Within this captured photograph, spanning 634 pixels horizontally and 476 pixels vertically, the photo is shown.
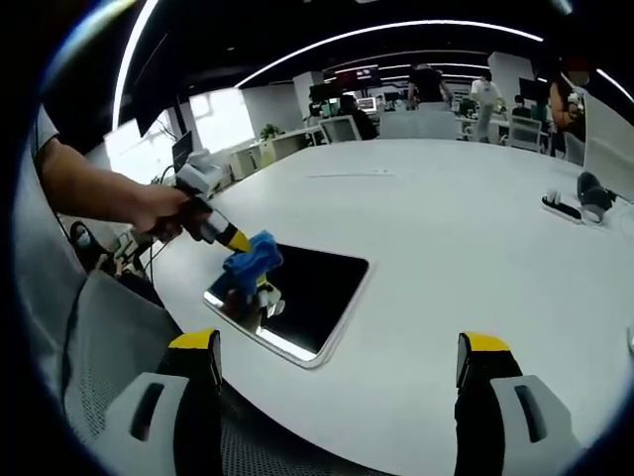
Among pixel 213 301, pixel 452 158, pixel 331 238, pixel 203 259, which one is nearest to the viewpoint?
pixel 213 301

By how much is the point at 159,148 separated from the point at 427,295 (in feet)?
15.61

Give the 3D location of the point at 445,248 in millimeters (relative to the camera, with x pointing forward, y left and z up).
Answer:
(266, -173, -10)

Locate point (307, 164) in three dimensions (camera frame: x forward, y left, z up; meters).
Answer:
(0.837, 0.075, 0.327)

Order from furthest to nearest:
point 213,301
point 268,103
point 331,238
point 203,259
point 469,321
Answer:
point 268,103 → point 203,259 → point 331,238 → point 213,301 → point 469,321

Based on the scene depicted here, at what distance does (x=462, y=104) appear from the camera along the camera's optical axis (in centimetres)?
199.3

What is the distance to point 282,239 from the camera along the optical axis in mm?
381

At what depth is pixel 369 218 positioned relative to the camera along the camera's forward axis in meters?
0.38

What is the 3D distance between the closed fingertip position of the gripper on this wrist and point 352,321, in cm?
9.1

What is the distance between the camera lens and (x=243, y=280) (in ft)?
0.94

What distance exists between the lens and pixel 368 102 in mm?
2675

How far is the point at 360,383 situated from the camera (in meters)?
0.15

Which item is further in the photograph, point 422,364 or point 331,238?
point 331,238

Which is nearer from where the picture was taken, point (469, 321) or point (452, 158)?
point (469, 321)

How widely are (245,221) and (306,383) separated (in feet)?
1.39

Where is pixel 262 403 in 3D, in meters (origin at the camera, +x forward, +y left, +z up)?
(0.149, 0.061, -0.154)

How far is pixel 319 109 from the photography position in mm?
3250

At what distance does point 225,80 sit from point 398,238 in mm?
5519

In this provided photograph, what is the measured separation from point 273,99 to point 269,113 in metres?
0.48

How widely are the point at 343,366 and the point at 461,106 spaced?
3334 millimetres

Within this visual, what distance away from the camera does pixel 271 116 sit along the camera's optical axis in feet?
15.72

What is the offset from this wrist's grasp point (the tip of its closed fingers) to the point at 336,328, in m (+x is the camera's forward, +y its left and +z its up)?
(0.078, 0.000, -0.036)

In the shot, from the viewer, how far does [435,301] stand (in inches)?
8.02

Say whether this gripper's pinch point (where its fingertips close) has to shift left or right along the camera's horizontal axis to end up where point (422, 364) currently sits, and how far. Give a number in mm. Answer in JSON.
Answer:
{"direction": "right", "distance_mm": 78}

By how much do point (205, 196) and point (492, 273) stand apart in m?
0.43

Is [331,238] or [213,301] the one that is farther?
[331,238]

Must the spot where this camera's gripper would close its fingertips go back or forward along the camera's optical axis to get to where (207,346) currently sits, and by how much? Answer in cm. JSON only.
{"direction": "back", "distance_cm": 4.9}
